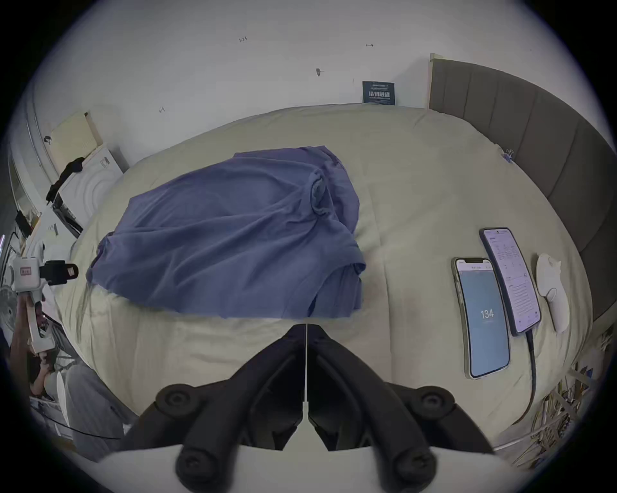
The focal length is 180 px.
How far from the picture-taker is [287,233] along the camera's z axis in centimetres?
22.0

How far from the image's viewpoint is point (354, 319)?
16.6 cm

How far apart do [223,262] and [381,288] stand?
0.605 feet

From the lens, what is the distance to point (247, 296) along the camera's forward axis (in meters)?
0.185

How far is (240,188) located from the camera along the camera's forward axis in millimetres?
287

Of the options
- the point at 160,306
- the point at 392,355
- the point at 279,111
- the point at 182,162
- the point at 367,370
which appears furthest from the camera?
the point at 279,111

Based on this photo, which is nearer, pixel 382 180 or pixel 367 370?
pixel 367 370

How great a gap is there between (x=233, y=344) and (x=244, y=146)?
1.610ft

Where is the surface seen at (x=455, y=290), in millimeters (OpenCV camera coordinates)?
(169, 50, 161)

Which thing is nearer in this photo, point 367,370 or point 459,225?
point 367,370

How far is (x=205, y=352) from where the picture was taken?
160 mm

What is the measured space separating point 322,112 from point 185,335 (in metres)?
0.794

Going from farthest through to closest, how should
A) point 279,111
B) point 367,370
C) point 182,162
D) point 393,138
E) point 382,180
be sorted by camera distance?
1. point 279,111
2. point 182,162
3. point 393,138
4. point 382,180
5. point 367,370

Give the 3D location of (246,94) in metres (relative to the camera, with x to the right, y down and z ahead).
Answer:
(-0.332, -0.813, 0.716)

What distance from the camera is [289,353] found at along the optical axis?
3.01 inches

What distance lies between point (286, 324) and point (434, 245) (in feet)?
0.655

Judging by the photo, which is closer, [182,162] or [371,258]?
[371,258]

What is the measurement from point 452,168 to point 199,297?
47.9 centimetres

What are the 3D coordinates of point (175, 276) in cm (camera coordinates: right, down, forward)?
(-17.5, 3.8, 19.7)

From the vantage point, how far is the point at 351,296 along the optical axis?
168mm

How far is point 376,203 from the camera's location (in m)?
0.246

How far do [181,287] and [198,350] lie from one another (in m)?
0.081

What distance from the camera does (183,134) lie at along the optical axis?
84.6 centimetres
